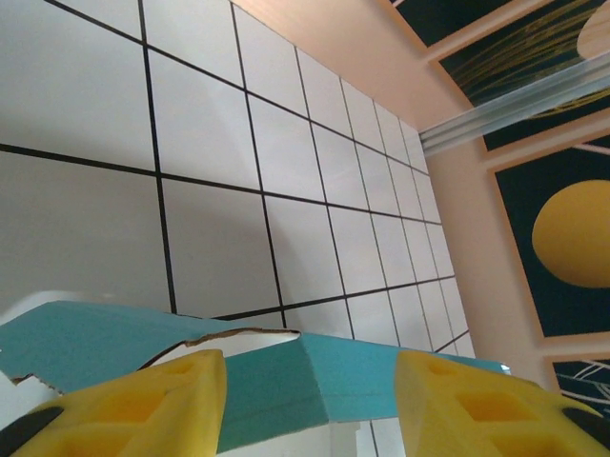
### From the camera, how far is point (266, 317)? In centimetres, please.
29.3 cm

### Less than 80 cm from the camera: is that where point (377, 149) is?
yes

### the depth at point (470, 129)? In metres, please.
0.722 m

